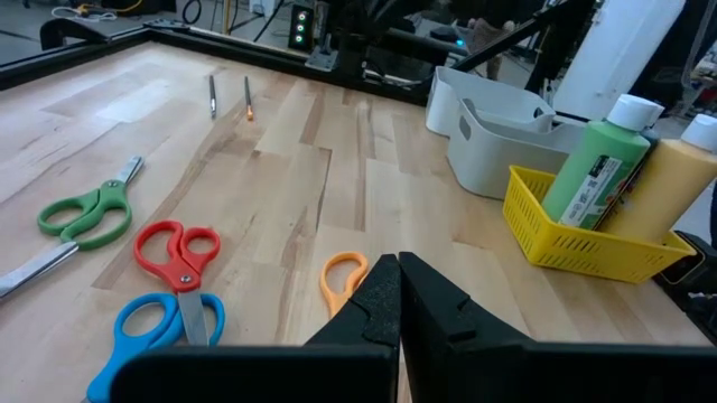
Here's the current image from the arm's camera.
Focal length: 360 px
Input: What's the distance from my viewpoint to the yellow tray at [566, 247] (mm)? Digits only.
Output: 330
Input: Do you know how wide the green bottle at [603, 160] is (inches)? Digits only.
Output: 1.9
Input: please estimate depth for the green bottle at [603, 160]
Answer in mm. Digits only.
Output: 293
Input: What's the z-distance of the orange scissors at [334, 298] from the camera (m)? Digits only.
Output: 0.252
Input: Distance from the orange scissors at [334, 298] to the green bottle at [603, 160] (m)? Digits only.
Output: 0.242
